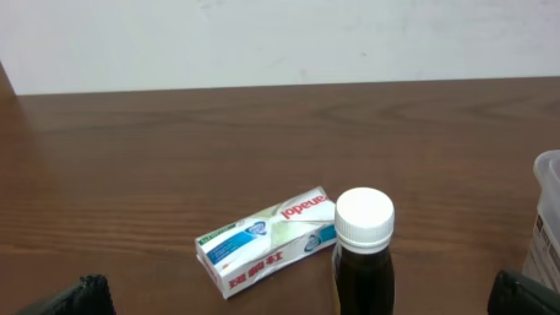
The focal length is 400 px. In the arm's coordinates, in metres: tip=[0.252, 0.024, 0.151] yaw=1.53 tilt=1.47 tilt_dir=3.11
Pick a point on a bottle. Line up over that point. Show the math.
Bottle: pixel (363, 271)
Spot straight below the gripper: below the image
Error right in the image ≈ 0.033 m
Error up in the image ≈ 0.075 m
Image right, in the arm's axes = (cos(yaw), sin(yaw)) = (cos(1.53), sin(1.53)) = (0.041, 0.999)
Image up, in the arm's axes = (-sin(yaw), cos(yaw)) = (-0.999, 0.041)
Move = error right · image right + error up · image up = 0.033 · (0.041, 0.999) + 0.075 · (-0.999, 0.041) = (-0.074, 0.036) m
Goal = tip + move = (0.252, 0.024) + (-0.074, 0.036) = (0.178, 0.060) m
Distance to move = √((-0.074)² + 0.036²) = 0.082 m
Lined up before moving (within 0.02 m)? 0.082 ≥ 0.02, so no
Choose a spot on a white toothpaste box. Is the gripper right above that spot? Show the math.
White toothpaste box: pixel (254, 246)
Spot straight below the gripper: below the image
Error right in the image ≈ -0.034 m
Error up in the image ≈ 0.147 m
Image right, in the arm's axes = (cos(yaw), sin(yaw)) = (cos(1.53), sin(1.53)) = (0.041, 0.999)
Image up, in the arm's axes = (-sin(yaw), cos(yaw)) = (-0.999, 0.041)
Move = error right · image right + error up · image up = -0.034 · (0.041, 0.999) + 0.147 · (-0.999, 0.041) = (-0.148, -0.028) m
Goal = tip + move = (0.252, 0.024) + (-0.148, -0.028) = (0.104, -0.004) m
Distance to move = √((-0.148)² + (-0.028)²) = 0.151 m
Lined up (within 0.02 m)? 0.151 ≥ 0.02, so no
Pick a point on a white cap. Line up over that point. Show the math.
White cap: pixel (365, 207)
Spot straight below the gripper: below the image
Error right in the image ≈ 0.034 m
Error up in the image ≈ 0.090 m
Image right, in the arm's axes = (cos(yaw), sin(yaw)) = (cos(1.53), sin(1.53)) = (0.041, 0.999)
Image up, in the arm's axes = (-sin(yaw), cos(yaw)) = (-0.999, 0.041)
Move = error right · image right + error up · image up = 0.034 · (0.041, 0.999) + 0.090 · (-0.999, 0.041) = (-0.089, 0.038) m
Goal = tip + move = (0.252, 0.024) + (-0.089, 0.038) = (0.163, 0.062) m
Distance to move = √((-0.089)² + 0.038²) = 0.097 m
Lined up before moving (within 0.02 m)? 0.097 ≥ 0.02, so no
